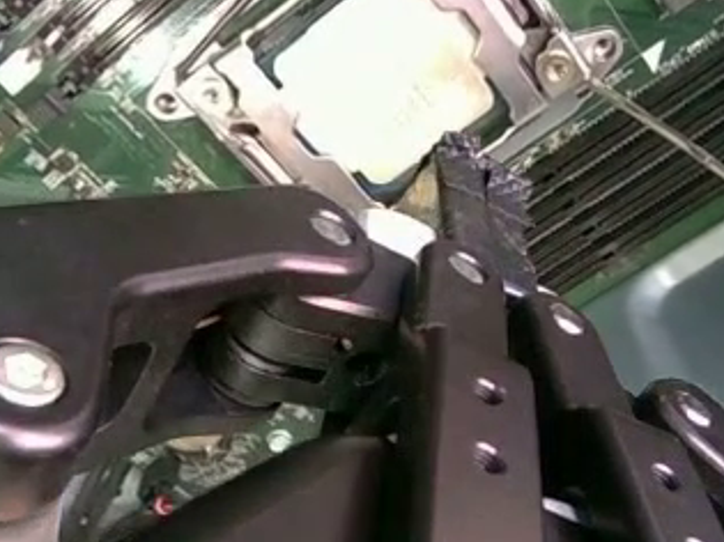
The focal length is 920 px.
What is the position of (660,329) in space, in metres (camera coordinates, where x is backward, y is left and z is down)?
(-0.242, -0.080, 0.016)

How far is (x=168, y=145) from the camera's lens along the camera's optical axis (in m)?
0.235

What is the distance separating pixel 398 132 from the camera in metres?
0.225

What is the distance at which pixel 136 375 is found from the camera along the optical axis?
0.096 meters

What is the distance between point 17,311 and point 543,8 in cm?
16.4

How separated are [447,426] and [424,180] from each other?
0.272 ft

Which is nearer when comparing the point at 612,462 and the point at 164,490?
the point at 612,462

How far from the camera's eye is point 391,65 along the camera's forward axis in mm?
216

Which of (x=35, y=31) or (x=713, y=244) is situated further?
(x=713, y=244)

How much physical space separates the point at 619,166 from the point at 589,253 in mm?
27

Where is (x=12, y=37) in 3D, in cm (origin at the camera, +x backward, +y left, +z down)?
(-20.8, 7.9, -5.3)

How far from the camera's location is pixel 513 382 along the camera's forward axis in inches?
3.79

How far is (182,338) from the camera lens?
9.9 cm

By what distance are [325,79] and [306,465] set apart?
0.492 feet

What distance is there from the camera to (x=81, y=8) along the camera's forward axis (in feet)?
0.696

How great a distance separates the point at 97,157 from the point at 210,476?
0.371 feet

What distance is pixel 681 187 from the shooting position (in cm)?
24.1

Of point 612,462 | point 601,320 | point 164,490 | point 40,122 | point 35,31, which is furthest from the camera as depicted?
point 164,490

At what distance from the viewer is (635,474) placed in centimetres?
8.9

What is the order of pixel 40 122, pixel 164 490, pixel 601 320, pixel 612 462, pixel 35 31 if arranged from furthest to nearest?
pixel 164 490
pixel 601 320
pixel 40 122
pixel 35 31
pixel 612 462

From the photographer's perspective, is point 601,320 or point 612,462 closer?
point 612,462

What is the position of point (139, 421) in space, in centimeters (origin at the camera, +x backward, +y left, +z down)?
(-9.8, 2.4, 1.6)

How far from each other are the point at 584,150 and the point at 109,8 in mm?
122
